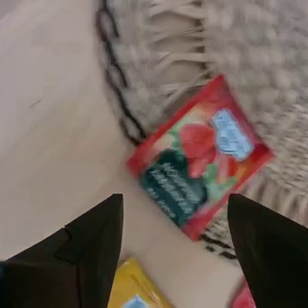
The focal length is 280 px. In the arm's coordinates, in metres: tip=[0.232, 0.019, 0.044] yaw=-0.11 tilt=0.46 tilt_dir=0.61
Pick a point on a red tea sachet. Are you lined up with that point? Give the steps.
Red tea sachet: at (200, 164)
Spot straight below the gripper: (131, 186)
Error right in the image ≈ 0.037 m
Error up in the image ≈ 0.011 m
Image right, in the arm's axes = (cos(yaw), sin(yaw)) = (cos(-0.11), sin(-0.11)) = (0.994, -0.110)
Image up, in the arm's axes = (-sin(yaw), cos(yaw)) = (0.110, 0.994)
Move = error right × image right + error up × image up = 0.037 × (0.994, -0.110) + 0.011 × (0.110, 0.994) = (0.038, 0.007) m
Target = tip + move = (0.232, 0.019) + (0.038, 0.007) = (0.270, 0.026) m
Length of the move = √(0.038² + 0.007²) = 0.039 m
Lined up (within 0.02 m)? 0.039 ≥ 0.02, so no
